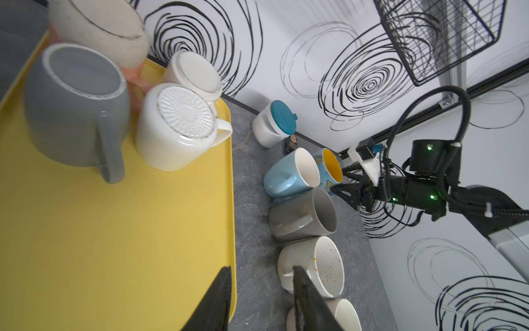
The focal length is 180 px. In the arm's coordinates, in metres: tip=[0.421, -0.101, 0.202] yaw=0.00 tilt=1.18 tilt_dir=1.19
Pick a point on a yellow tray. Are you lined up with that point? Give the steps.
Yellow tray: at (114, 255)
Spot straight below the gripper: (149, 288)
Offset right in the image ≈ -0.044 m
Offset up in the image ≈ 0.028 m
Image right, in the arm's axes = (cos(yaw), sin(yaw)) = (cos(0.00), sin(0.00)) = (1.000, 0.000)
Image up, in the arm's axes = (-sin(yaw), cos(yaw)) = (0.000, 1.000)
Move = offset right * image right + offset up * image up = -0.044 * (1.000, 0.000) + 0.028 * (0.000, 1.000) = (-0.044, 0.028) m
New position = tip + move = (0.421, -0.101) + (-0.044, 0.028) = (0.377, -0.073) m
Distance to move = sqrt((-0.044)^2 + 0.028^2) = 0.052 m
Lined up (within 0.02 m)? 0.052 >= 0.02, so no
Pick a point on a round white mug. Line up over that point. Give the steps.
Round white mug: at (313, 253)
Spot straight below the gripper: (149, 288)
Offset right in the image ≈ 0.208 m
Offset up in the image ≈ 0.046 m
Image right, in the arm's axes = (cos(yaw), sin(yaw)) = (cos(0.00), sin(0.00)) = (1.000, 0.000)
Image up, in the arm's axes = (-sin(yaw), cos(yaw)) = (0.000, 1.000)
Move = offset right * image right + offset up * image up = 0.208 * (1.000, 0.000) + 0.046 * (0.000, 1.000) = (0.208, 0.046) m
New position = tip + move = (0.421, -0.101) + (0.208, 0.046) = (0.629, -0.055) m
Distance to move = sqrt(0.208^2 + 0.046^2) = 0.213 m
Already lined up (within 0.02 m)? 0.213 >= 0.02, so no
